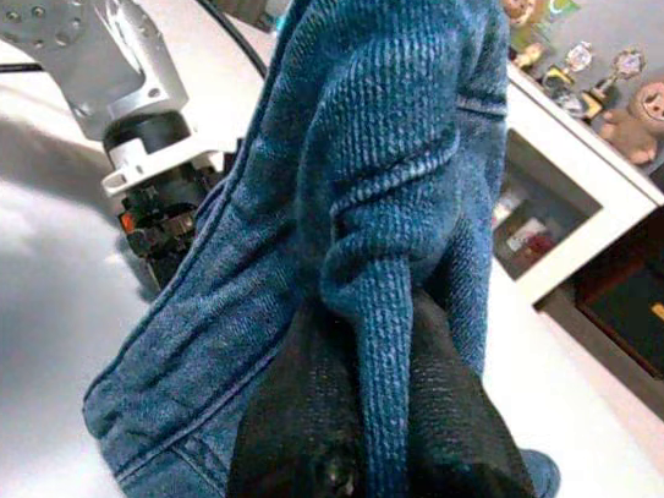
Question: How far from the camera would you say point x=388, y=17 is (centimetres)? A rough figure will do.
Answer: 7 cm.

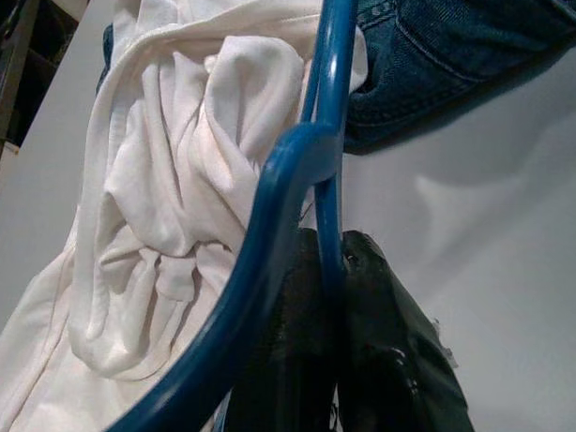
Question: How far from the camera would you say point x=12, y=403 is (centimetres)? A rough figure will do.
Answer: 25 cm.

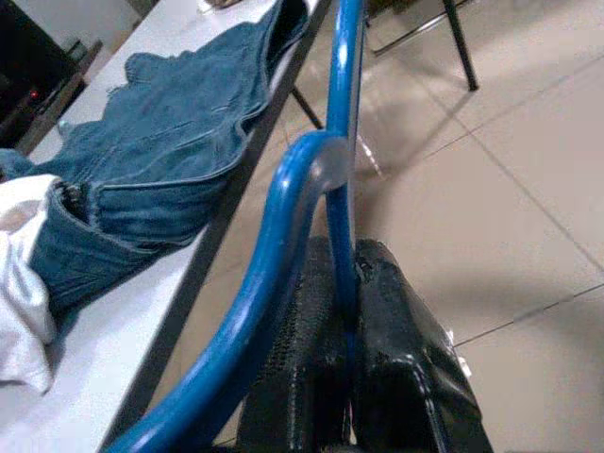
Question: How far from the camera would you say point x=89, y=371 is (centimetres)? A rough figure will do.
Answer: 23 cm.

